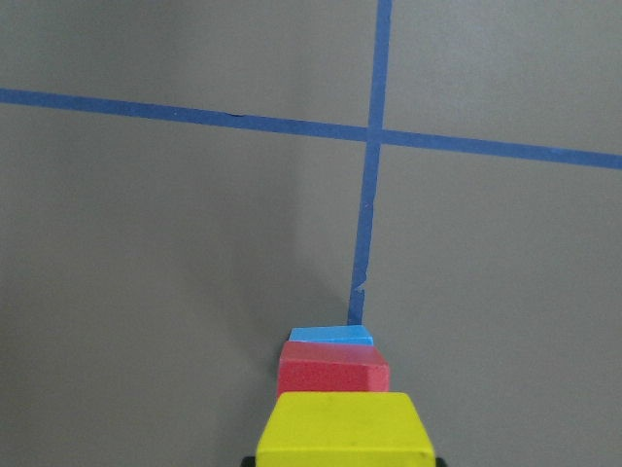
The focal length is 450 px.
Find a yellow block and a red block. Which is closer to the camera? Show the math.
Yellow block: pixel (314, 428), depth ≈ 15.0 cm
Red block: pixel (309, 365), depth ≈ 21.1 cm
Comparison: 15.0 < 21.1
Closer to the camera: yellow block
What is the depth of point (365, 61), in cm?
31.4
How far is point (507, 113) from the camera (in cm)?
31.3
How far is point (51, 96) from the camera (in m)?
0.311
